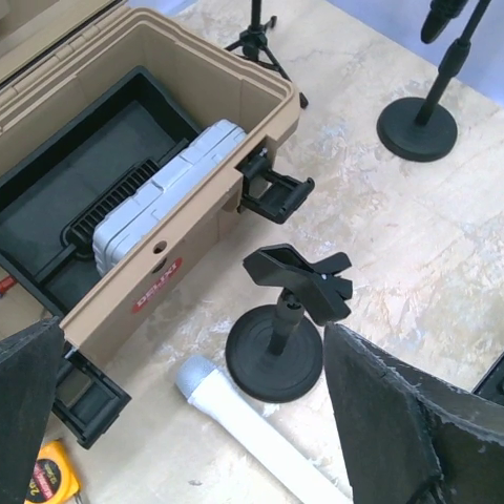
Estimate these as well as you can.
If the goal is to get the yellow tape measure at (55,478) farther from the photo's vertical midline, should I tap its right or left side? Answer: right
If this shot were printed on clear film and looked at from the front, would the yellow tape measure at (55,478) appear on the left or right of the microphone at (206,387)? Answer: left
